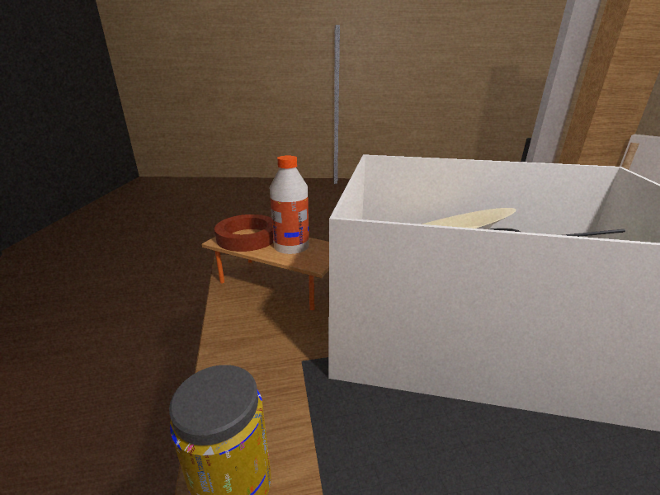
### Estimate depth: the bottle near x=289, y=208. Use m. Number only.
0.544

### Can you estimate how far the jar near x=221, y=433 is from the bottle near x=289, y=208, in m? Number only.
0.353

### the spot at x=626, y=394 further than 0.3 m from cam
yes

### Check: the spot at x=317, y=339 nearer than 0.27 m to camera?
no

### In the actual world, the spot at x=2, y=331 is how far from the spot at x=317, y=339, in m? Number only.
1.857

### Give me the range from the camera to the jar near x=221, y=433. Use m. Number only.
0.250

### Between the spot at x=49, y=311 and the spot at x=123, y=365, how far is it, in m? Number only.
0.655

